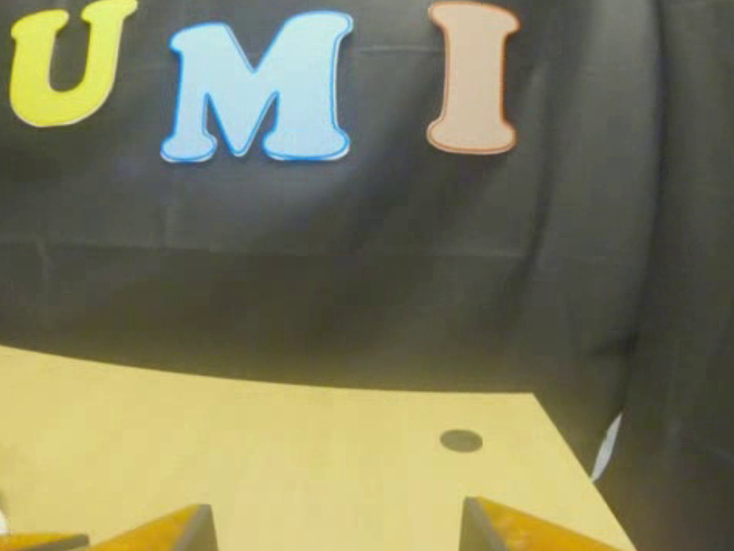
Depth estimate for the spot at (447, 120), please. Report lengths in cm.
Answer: 77.1cm
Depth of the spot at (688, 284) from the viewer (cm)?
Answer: 66.2cm
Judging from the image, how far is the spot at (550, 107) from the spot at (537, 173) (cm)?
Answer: 13.3cm
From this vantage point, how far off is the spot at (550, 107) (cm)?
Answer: 76.1cm
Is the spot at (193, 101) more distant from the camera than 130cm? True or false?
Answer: false
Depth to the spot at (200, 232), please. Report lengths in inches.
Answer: 32.7in
